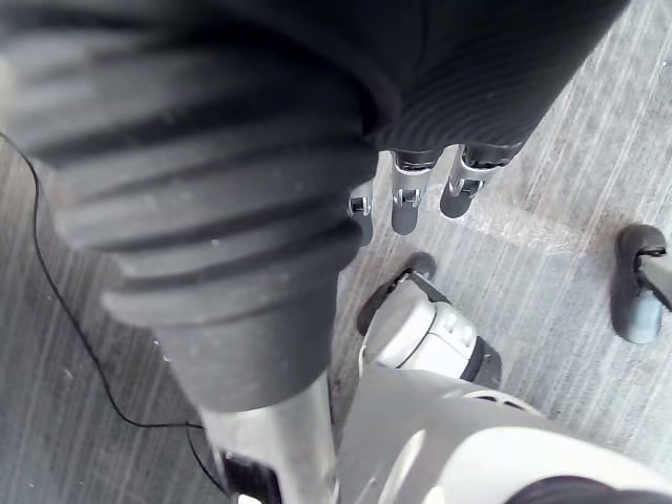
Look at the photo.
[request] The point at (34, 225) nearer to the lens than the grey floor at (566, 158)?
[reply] No.
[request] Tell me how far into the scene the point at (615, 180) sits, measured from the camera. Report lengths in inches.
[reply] The depth is 21.0 in.
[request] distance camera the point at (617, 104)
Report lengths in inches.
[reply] 20.3 in from the camera.
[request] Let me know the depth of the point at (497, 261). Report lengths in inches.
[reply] It's 22.6 in away.
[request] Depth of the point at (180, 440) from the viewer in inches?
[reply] I'd estimate 28.2 in.
